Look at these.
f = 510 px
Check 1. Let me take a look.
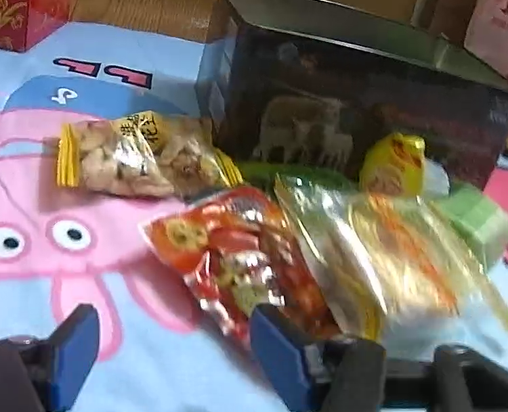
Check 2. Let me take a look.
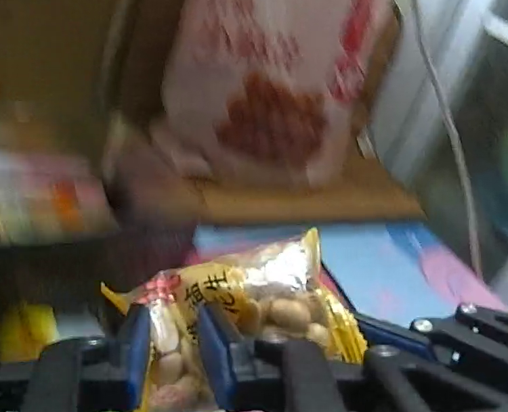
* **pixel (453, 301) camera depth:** 43.8 cm
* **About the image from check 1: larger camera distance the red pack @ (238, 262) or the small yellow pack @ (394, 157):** the small yellow pack
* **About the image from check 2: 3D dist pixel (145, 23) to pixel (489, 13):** 45.1 cm
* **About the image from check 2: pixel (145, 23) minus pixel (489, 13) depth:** -15.0 cm
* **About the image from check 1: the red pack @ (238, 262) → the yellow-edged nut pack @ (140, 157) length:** 8.1 cm
